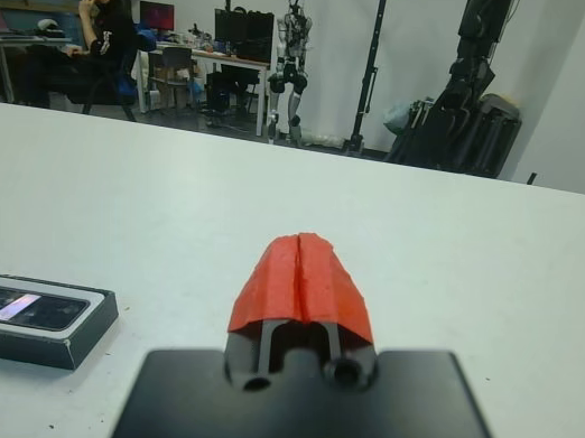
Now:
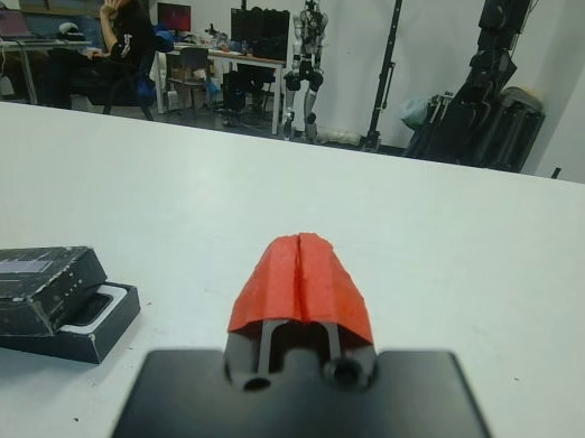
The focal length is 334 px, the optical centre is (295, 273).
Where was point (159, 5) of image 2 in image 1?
[142, 3]
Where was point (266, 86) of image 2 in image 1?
[250, 88]
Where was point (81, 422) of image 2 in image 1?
[57, 430]
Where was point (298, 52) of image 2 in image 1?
[282, 54]
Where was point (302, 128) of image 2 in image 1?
[286, 130]
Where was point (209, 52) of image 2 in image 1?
[192, 52]
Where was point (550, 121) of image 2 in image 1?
[527, 128]
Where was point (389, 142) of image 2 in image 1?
[372, 146]
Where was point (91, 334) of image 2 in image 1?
[66, 339]
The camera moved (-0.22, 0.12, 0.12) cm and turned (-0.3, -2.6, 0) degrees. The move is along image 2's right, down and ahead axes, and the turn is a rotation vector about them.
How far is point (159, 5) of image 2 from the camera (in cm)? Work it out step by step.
Same point in image 1: (142, 3)
Lens distortion: small
Without the rotation = (142, 3) rotated by (0.3, 2.6, 0) degrees = (159, 5)
Disparity in x = 159 - 159 = 0 px, too small to triangulate
Depth by eye: about 295.3 cm
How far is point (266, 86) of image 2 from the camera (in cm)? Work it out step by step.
Same point in image 1: (250, 88)
Lens distortion: small
Without the rotation = (250, 88) rotated by (0.3, 2.6, 0) degrees = (265, 87)
Disparity in x = 265 - 266 = -1 px, too small to triangulate
Depth by eye: about 312.4 cm
